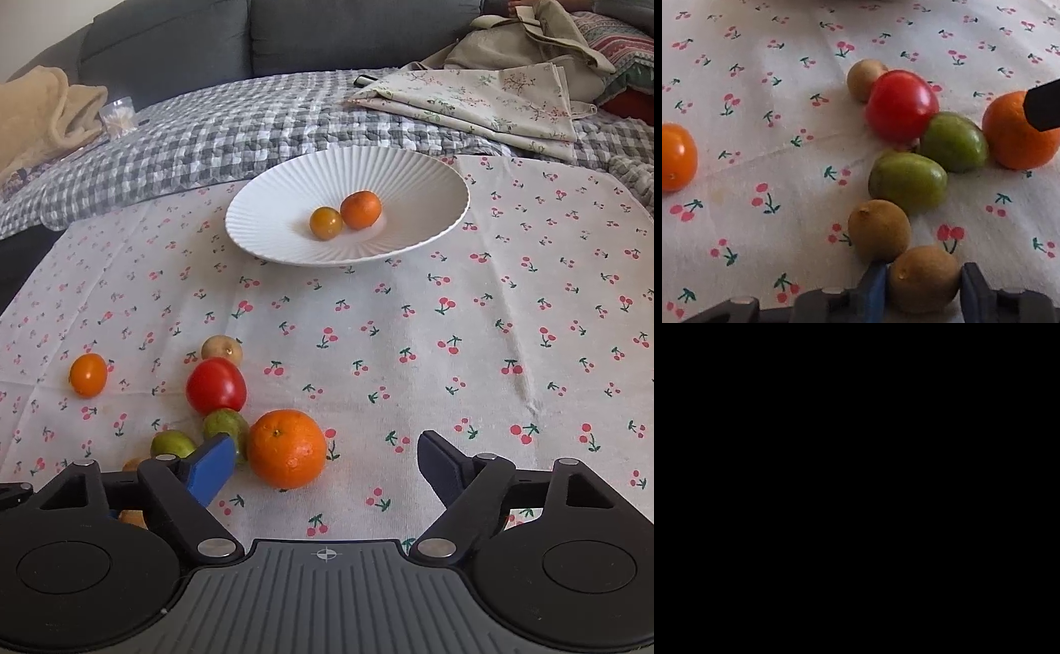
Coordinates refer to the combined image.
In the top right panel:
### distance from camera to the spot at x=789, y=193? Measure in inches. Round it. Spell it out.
Eight inches.

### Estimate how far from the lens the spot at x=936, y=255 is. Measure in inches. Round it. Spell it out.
Five inches.

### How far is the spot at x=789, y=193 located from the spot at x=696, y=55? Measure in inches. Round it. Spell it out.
Six inches.

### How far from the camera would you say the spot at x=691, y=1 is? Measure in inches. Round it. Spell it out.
Thirteen inches.

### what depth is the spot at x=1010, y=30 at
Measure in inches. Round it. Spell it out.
Twelve inches.

